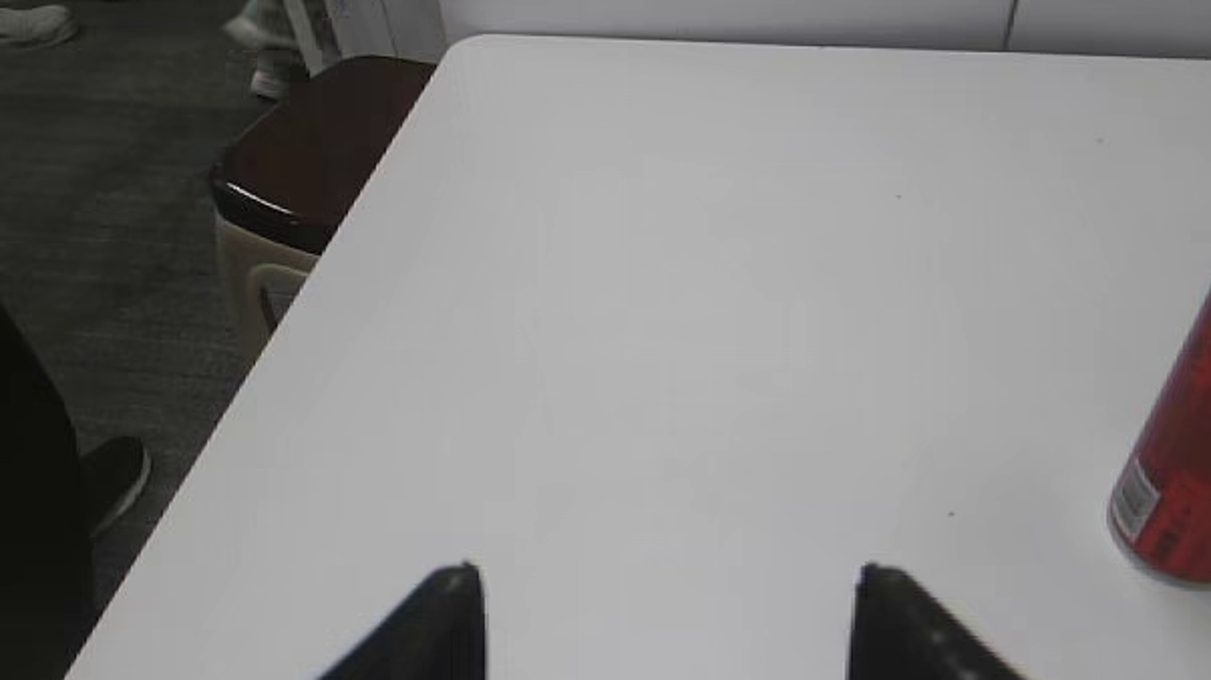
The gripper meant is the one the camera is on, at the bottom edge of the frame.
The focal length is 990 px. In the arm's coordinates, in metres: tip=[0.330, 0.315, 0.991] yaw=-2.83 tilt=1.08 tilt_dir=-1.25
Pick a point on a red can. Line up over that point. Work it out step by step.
Red can: at (1207, 417)
Going straight down, the gripper lands: below the picture
Offset right in the picture ~ 0.172 m
Offset up in the picture ~ 0.145 m
Picture right, in the arm's axes = (cos(yaw), sin(yaw)) = (cos(-2.83), sin(-2.83)) = (-0.952, -0.307)
Picture up, in the arm's axes = (-sin(yaw), cos(yaw)) = (0.307, -0.952)
Move = offset right * picture right + offset up * picture up = 0.172 * (-0.952, -0.307) + 0.145 * (0.307, -0.952) = (-0.119, -0.191) m
New position = tip + move = (0.330, 0.315) + (-0.119, -0.191) = (0.211, 0.124) m
Length of the move = sqrt((-0.119)**2 + (-0.191)**2) = 0.225 m
Lined up already (within 0.02 m)? 0.225 >= 0.02, so no
